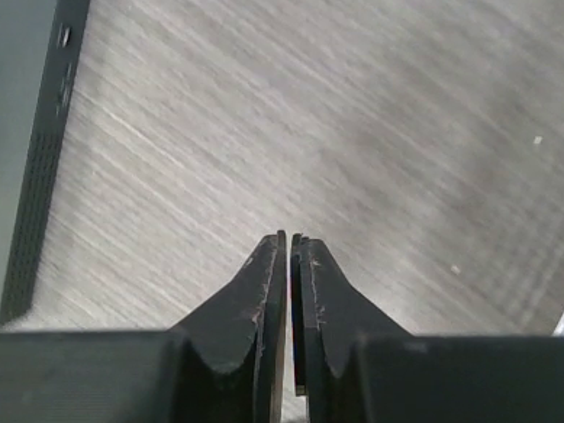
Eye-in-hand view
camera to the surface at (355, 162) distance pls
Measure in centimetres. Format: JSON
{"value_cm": 24.2}
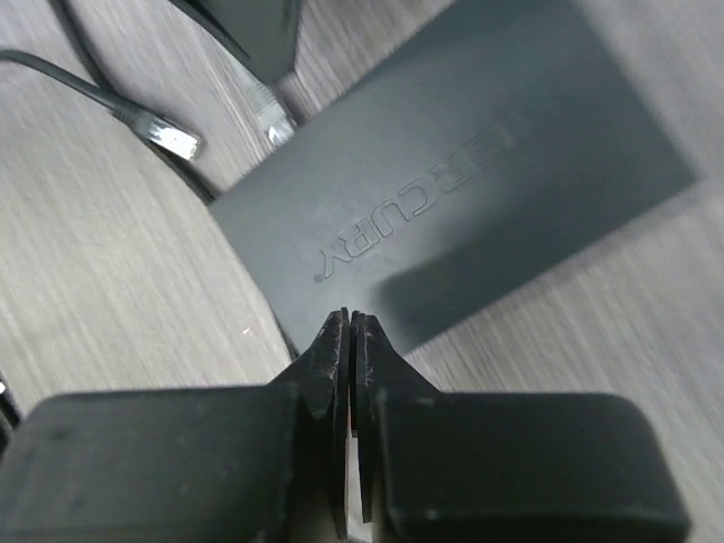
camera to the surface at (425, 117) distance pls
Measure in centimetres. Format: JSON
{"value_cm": 16.3}
